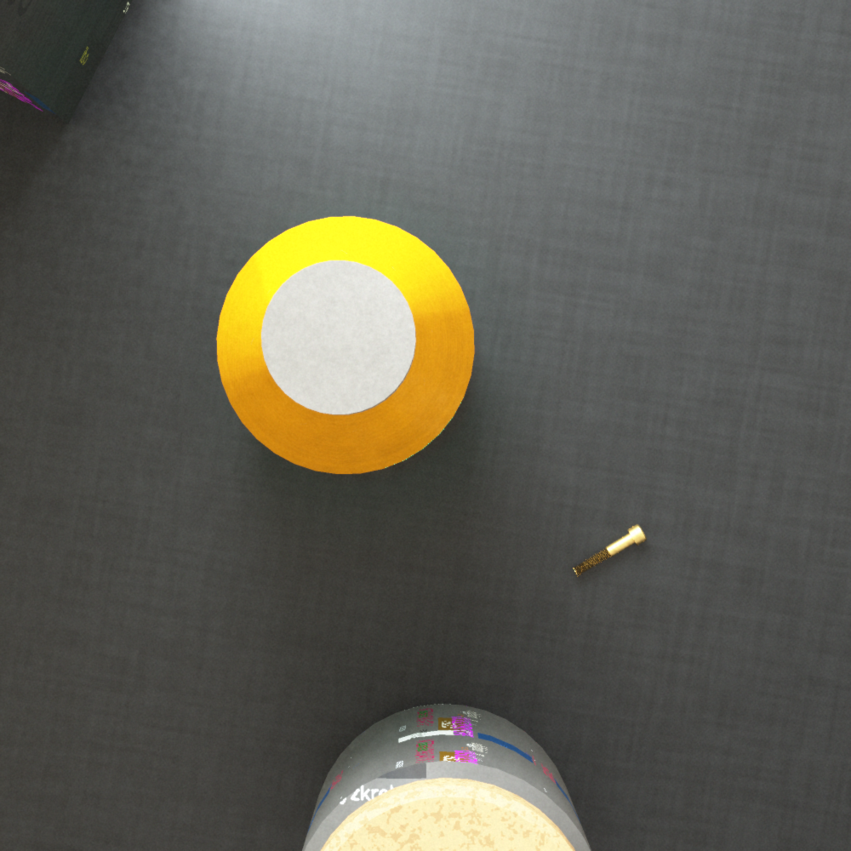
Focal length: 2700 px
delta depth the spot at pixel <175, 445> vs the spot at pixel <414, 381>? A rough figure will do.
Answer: 5 inches.
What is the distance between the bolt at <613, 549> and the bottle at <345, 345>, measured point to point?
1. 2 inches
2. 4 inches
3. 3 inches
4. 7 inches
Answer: 4
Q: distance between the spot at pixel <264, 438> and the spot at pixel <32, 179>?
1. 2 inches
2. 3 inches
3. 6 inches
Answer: 3
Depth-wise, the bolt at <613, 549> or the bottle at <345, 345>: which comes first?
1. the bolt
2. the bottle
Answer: 2
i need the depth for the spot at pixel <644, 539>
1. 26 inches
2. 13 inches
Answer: 1
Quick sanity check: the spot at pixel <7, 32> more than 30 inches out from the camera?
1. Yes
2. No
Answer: 2
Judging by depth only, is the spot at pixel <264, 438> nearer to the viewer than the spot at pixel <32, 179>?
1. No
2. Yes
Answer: 2
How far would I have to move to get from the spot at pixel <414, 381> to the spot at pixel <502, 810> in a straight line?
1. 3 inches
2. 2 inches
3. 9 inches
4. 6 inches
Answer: 1
